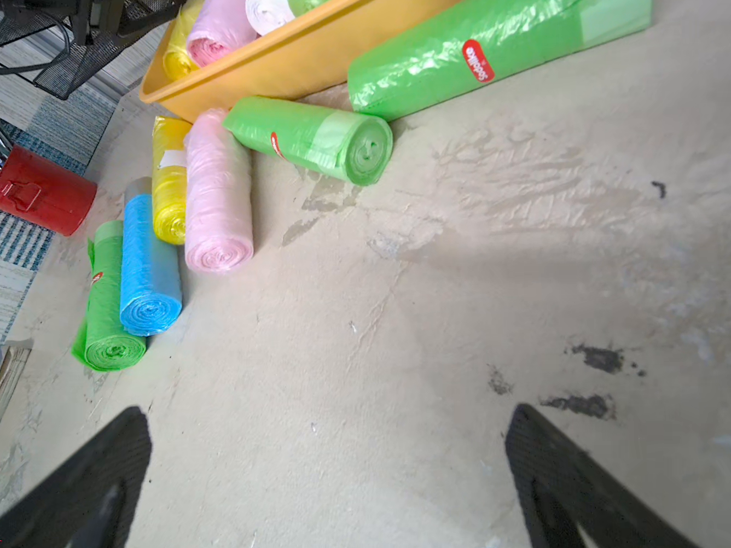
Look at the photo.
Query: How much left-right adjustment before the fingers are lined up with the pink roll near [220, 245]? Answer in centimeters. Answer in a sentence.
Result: In the left-right direction, the pink roll near [220, 245] is displaced from the claw by 7.9 cm left.
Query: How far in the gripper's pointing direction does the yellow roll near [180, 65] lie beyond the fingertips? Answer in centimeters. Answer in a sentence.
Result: In the pointing direction, the distance still to close between the jaws and the yellow roll near [180, 65] is 29.4 cm.
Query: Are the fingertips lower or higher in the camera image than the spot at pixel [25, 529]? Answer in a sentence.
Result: In the camera image, the fingertips appear higher than the spot at pixel [25, 529].
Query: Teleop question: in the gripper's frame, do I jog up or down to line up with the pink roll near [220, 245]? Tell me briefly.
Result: Shift down.
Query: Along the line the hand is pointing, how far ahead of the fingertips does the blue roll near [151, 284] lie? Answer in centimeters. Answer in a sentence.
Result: Only counting the approach direction, the blue roll near [151, 284] is forward of the fingertip plane by 18.4 cm.
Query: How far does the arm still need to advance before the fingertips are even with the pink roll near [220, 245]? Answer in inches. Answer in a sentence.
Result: Counting only the direction the gripper points, the pink roll near [220, 245] is ahead of the jaw tips by 6.8 in.
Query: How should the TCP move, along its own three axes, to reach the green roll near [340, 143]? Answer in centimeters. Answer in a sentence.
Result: It's 0.8 cm right, 3.0 cm up and 15.5 cm forward in the gripper's frame.
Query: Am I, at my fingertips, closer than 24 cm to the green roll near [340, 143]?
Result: Yes
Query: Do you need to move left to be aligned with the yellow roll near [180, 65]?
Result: Yes
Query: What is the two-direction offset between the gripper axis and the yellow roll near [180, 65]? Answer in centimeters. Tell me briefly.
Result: Go 13.4 cm left and 5.8 cm up.
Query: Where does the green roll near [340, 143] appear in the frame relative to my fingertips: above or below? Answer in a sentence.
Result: In the frame, the green roll near [340, 143] is above the fingertips.
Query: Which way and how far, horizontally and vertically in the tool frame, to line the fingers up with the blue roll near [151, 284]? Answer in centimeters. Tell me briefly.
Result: Shift 14.3 cm left and 8.7 cm down.
